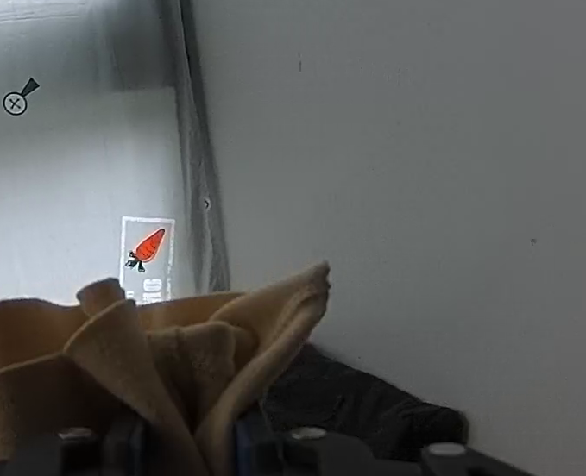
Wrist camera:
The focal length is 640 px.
Could you tell me how far apart point x=172, y=47 and point x=512, y=28 really are?
(A) 1.07 m
(B) 0.51 m
(C) 0.24 m
(D) 0.11 m
B
Okay, how far behind point x=357, y=291 does point x=236, y=134 sit?
(A) 0.13 m
(B) 0.03 m
(C) 0.02 m
(D) 0.07 m
A
the depth at point x=345, y=135?
(A) 0.62 m
(B) 0.32 m
(C) 0.17 m
A
I'm checking: point x=301, y=73 further than 0.8 m from the camera?
(A) Yes
(B) No
B
Depth to point x=512, y=28, please.
(A) 0.44 m
(B) 0.68 m
A
How far away from the viewer does point x=580, y=65 sit?
(A) 0.09 m
(B) 0.14 m
(C) 0.40 m
(D) 0.24 m
C
Next, the distance between point x=301, y=73 and point x=345, y=135.
(A) 0.09 m
(B) 0.12 m
A
How far does point x=172, y=47 lie from the point of view of this shot?
(A) 0.41 m
(B) 0.82 m
(C) 0.21 m
(D) 0.10 m
B
